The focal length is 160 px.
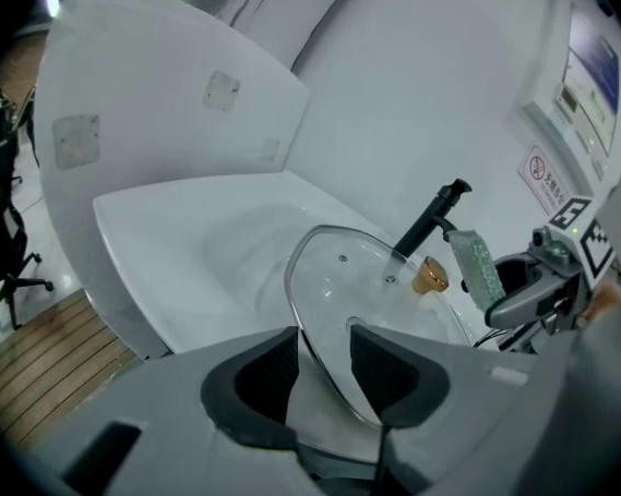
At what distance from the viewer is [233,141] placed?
26.7 centimetres

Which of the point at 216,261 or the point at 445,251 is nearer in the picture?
the point at 216,261

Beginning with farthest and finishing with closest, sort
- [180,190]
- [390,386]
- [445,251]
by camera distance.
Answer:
[445,251] → [180,190] → [390,386]

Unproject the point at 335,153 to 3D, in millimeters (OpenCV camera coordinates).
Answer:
(62, -246, 387)

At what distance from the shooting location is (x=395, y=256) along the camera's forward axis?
0.315 meters

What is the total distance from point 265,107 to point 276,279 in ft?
1.123

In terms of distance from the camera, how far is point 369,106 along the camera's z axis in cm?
31.2

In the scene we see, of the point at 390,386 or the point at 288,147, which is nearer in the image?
the point at 390,386

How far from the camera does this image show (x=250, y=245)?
178 mm

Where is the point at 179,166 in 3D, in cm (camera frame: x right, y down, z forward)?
(-20.9, -12.8, 21.0)

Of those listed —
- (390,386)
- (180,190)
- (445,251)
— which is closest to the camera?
(390,386)

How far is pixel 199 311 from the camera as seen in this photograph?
0.096 meters

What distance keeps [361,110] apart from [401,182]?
0.206 metres

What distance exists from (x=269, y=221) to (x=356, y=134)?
32.1 centimetres

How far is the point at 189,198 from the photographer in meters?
0.171

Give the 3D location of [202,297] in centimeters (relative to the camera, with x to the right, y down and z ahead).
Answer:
(-7.7, 3.5, 10.5)

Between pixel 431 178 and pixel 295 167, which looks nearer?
pixel 431 178

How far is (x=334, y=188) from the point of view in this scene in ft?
1.385

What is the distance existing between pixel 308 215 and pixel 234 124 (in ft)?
0.720

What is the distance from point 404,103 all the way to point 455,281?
1.621 feet

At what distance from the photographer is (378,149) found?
0.345 metres

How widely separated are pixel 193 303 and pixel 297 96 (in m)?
0.457

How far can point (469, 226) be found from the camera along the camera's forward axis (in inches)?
12.30
